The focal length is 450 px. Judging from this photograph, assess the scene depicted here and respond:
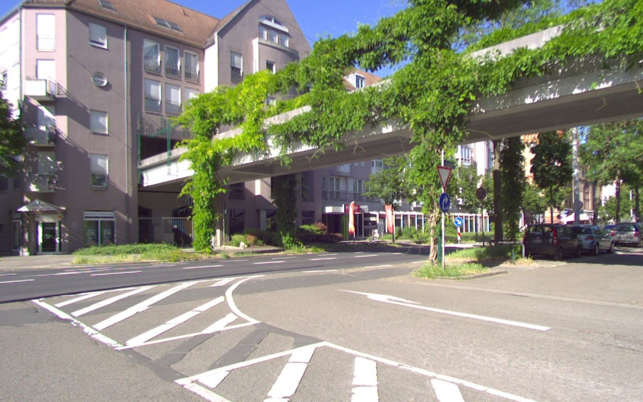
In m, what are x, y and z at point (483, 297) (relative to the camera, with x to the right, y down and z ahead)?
(3.42, 1.98, 9.22)

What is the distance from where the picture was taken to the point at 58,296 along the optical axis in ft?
32.1

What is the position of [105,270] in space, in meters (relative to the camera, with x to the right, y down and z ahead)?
(-7.82, 2.46, 16.36)

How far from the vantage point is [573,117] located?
14533 millimetres

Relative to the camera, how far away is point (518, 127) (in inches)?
624

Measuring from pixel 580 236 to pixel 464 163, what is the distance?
1224 centimetres

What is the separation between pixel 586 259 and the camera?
1983 cm

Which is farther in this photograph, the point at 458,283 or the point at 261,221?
the point at 261,221

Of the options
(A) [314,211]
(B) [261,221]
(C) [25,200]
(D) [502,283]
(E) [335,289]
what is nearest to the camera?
(E) [335,289]

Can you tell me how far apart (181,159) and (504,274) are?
1700cm

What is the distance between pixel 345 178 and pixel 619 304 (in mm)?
37532

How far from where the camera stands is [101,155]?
1187 inches

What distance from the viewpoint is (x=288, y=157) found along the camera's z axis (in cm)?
2014

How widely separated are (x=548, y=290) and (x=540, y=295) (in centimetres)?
71

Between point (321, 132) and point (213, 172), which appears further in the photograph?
point (213, 172)

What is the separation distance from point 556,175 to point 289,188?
15166 millimetres

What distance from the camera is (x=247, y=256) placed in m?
24.8

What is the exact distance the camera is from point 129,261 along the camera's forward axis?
20563mm

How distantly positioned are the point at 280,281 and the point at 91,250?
2239 cm

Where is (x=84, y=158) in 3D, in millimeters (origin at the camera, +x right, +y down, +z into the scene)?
(-15252, -2669, 29410)

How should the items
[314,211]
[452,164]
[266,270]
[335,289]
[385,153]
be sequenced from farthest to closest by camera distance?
[314,211], [385,153], [266,270], [452,164], [335,289]

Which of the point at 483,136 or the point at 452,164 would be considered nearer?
the point at 452,164

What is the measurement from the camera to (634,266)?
53.2 feet
